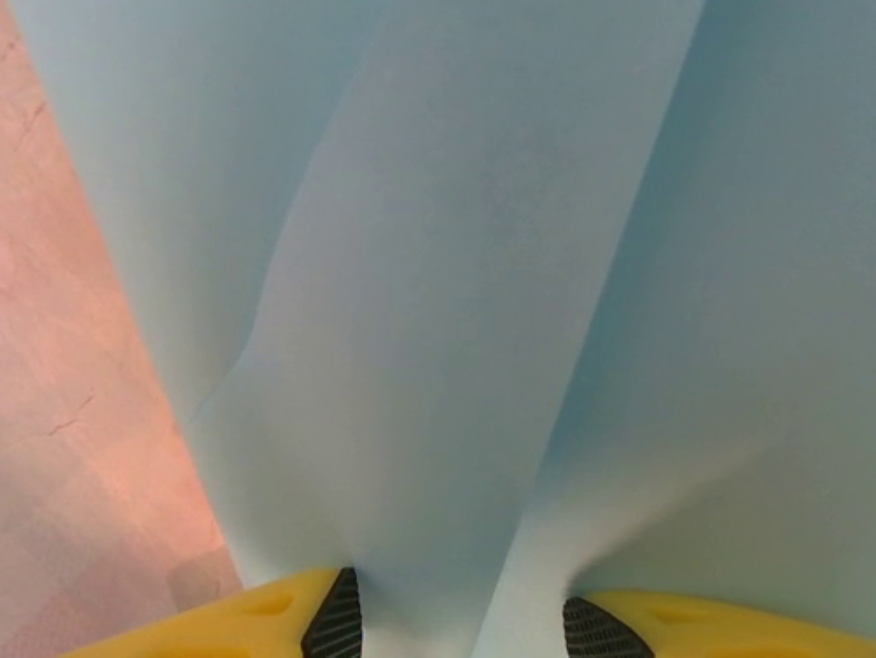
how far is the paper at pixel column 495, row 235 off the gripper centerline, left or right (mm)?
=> Roughly 1 mm right for the paper at pixel column 495, row 235.
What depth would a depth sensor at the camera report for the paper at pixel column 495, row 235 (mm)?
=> 64 mm from the camera.
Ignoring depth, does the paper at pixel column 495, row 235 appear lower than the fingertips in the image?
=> No.
